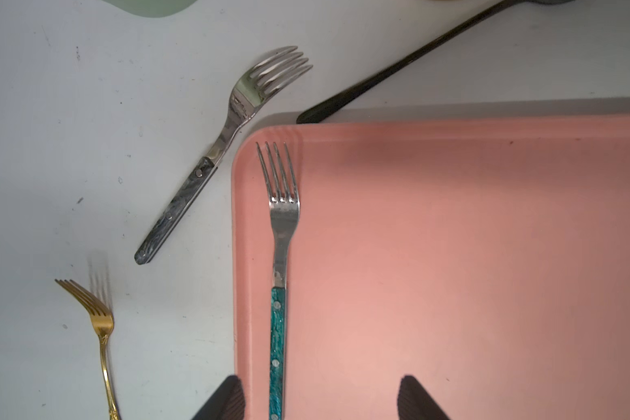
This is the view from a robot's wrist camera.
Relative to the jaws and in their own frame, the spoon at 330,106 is one centimetre right, eight centimetres up and fifteen centimetres forward.
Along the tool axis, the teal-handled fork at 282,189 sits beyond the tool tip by fourteen centimetres.
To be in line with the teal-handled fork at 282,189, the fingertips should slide three centimetres left.
